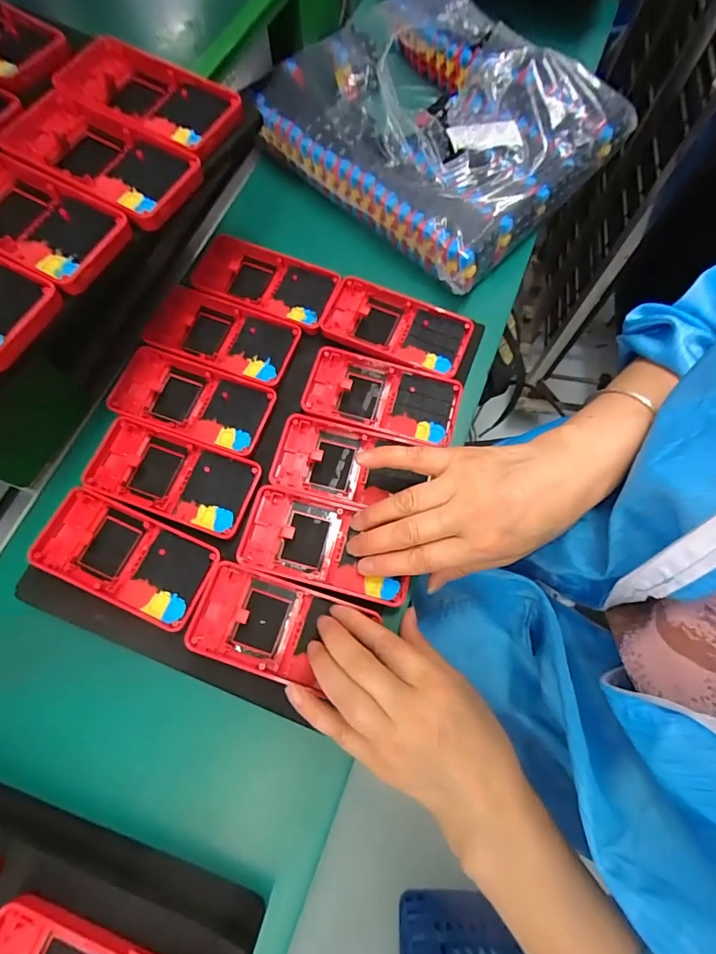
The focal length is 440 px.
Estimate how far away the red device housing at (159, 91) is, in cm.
31.2
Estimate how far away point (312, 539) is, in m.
0.310
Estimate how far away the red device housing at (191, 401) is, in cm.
35.0
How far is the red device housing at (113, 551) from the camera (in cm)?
31.4
